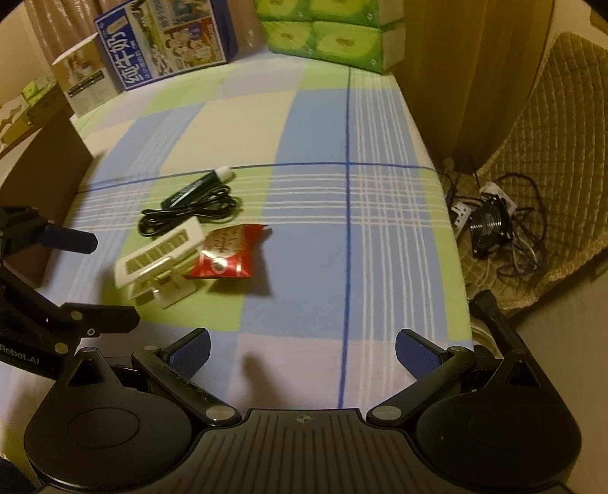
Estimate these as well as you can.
**Question:** Depth to the point at (260,198), please. No need to be exact.
**Answer:** around 27cm

**Question:** If I'm looking through this camera, how far away is the point at (298,296)? No need to be exact.
**Answer:** around 21cm

**Question:** How far is the point at (264,211) from me, looking through this camera? No need to be exact.
**Answer:** around 26cm

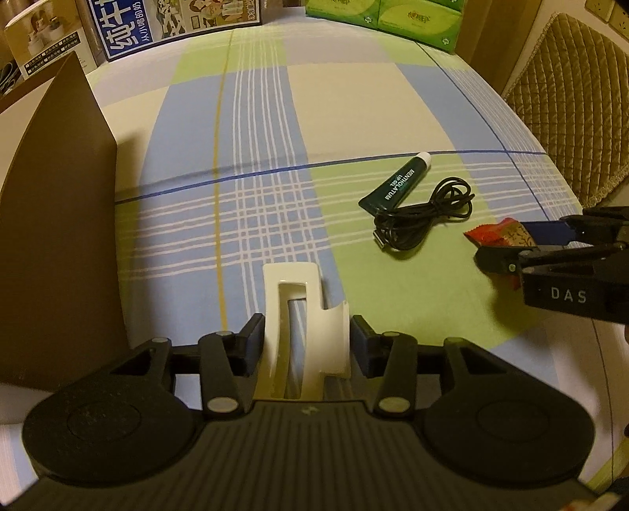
**Question:** Depth to the point at (75,155), please. No need to be exact.
**Answer:** around 14cm

**Question:** If I'm looking through this camera, how far away is the point at (368,139)? No need to be exact.
**Answer:** around 25cm

**Question:** How far is the point at (178,480) from me, looking through this camera? No need to be exact.
**Answer:** around 4cm

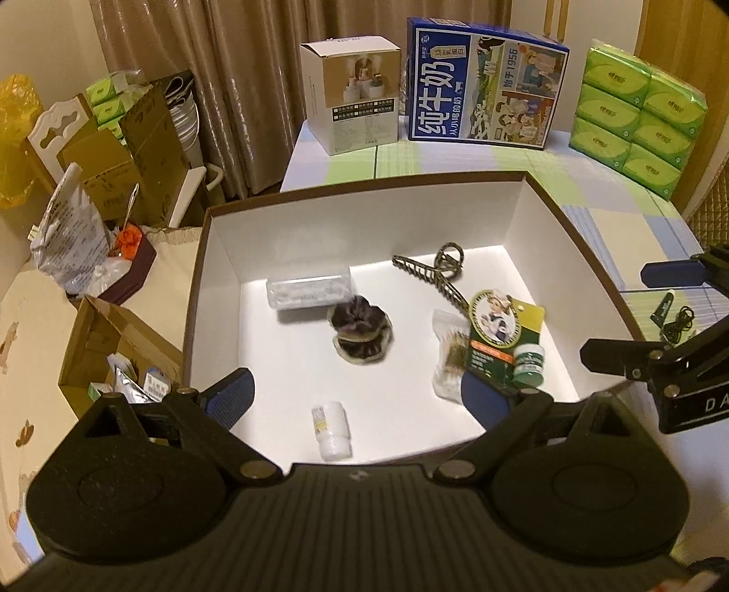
**Question:** Depth to the point at (308,391), please. No need to be exact.
**Answer:** around 31cm

**Question:** If I'm looking through this camera, how far away is the point at (242,211)? No need to be exact.
**Answer:** around 31cm

**Question:** How far is the point at (433,216) from me, looking through this camera? No need to be exact.
**Answer:** around 36cm

